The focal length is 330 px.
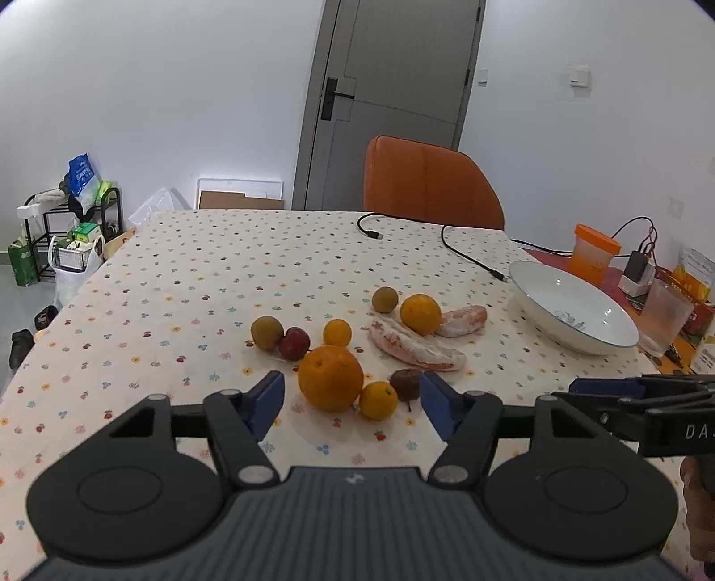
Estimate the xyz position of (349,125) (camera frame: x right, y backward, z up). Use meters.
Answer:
(-0.028, -1.572, 0.900)

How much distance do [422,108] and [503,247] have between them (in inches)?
53.38

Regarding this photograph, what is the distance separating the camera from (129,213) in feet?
4.961

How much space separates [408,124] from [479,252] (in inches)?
54.92

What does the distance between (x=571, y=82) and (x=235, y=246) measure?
1325 mm

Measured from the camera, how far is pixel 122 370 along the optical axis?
0.196 metres

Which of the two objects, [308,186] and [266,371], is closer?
[266,371]

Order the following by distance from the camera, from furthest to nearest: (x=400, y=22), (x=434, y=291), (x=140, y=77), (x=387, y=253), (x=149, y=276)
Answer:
(x=400, y=22), (x=140, y=77), (x=387, y=253), (x=434, y=291), (x=149, y=276)

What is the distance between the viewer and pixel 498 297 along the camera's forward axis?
410 mm

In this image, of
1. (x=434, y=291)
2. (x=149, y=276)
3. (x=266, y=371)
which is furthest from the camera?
(x=434, y=291)

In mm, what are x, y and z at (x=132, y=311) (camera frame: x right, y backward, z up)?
(-203, -256, -12)

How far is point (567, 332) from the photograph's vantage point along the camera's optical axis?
29.9 cm

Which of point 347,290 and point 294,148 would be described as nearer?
point 347,290

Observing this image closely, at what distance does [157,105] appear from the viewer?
1275 mm

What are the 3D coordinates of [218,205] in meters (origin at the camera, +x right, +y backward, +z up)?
(-0.706, -1.572, 0.477)

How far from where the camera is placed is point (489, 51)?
1.334m

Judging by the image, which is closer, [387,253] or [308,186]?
[387,253]

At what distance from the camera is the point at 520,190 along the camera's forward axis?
128.3 centimetres

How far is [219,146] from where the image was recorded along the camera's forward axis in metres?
1.484

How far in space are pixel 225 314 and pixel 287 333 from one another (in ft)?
0.247

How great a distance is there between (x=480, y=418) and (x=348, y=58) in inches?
71.04

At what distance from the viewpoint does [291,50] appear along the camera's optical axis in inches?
51.45

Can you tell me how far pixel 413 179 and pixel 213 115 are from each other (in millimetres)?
1248
